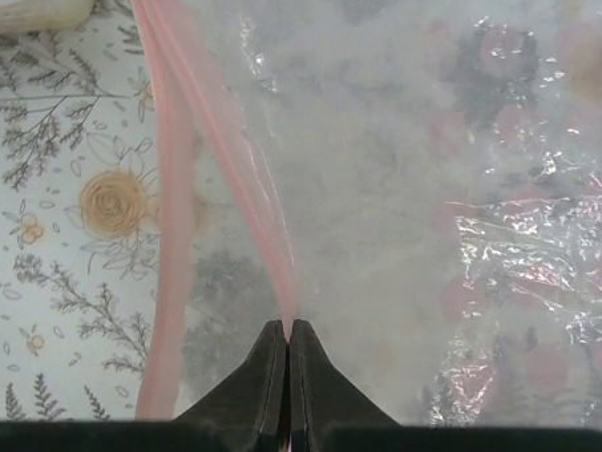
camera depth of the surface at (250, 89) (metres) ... 0.309
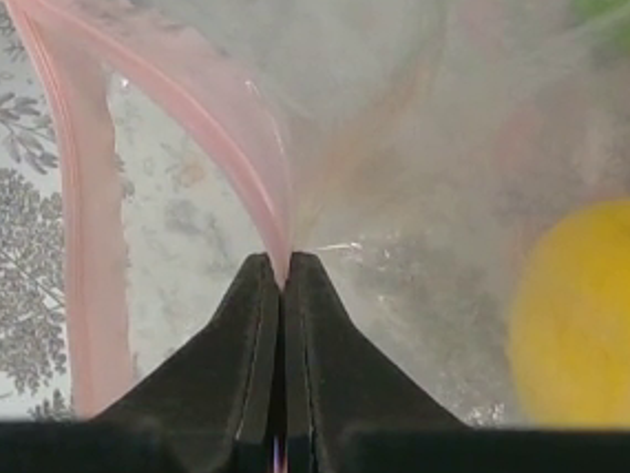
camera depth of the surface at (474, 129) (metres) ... 0.367
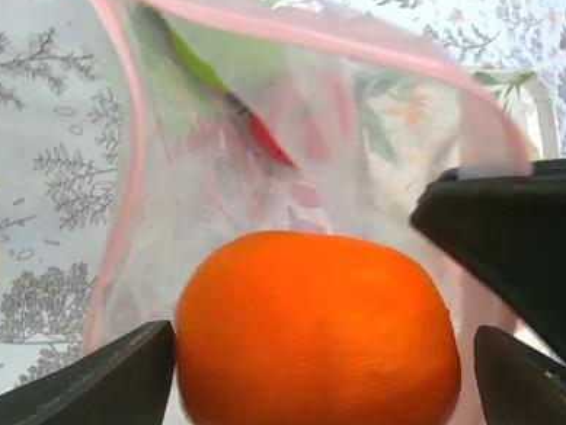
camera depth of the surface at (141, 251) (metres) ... 0.345
